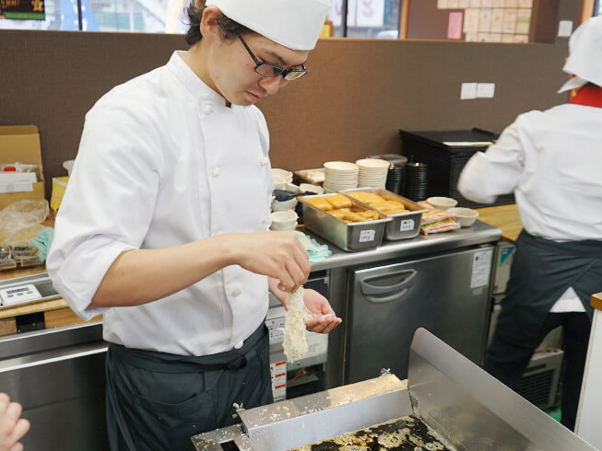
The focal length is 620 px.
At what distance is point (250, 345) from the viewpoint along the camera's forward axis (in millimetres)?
1517

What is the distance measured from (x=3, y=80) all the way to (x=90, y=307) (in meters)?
1.73

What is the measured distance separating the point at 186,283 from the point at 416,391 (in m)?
0.61

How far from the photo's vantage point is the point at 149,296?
111 centimetres

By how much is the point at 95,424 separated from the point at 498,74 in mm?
2974

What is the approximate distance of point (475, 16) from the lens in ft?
16.2

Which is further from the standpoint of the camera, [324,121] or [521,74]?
[521,74]

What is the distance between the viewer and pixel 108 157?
1132 mm

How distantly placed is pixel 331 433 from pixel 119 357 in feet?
1.75

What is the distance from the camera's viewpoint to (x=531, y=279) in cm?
249

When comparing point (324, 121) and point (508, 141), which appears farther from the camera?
point (324, 121)

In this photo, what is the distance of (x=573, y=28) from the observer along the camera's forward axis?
410 cm

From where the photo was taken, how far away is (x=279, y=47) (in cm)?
120

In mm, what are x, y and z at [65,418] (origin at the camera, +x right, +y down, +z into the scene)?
(-764, 627, 2005)

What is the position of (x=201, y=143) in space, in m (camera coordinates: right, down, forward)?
(-0.21, -0.18, 1.32)

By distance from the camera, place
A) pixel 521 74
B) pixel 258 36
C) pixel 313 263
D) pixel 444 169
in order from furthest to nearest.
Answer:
pixel 521 74 > pixel 444 169 > pixel 313 263 > pixel 258 36

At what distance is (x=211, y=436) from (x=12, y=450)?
1.24ft

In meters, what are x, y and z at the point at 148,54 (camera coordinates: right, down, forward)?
(-0.67, -0.76, 2.74)

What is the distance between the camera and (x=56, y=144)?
266 centimetres

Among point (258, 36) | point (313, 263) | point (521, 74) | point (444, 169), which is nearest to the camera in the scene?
point (258, 36)

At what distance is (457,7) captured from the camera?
5863 mm

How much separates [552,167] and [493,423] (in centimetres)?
141

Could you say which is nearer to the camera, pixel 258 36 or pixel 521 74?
pixel 258 36
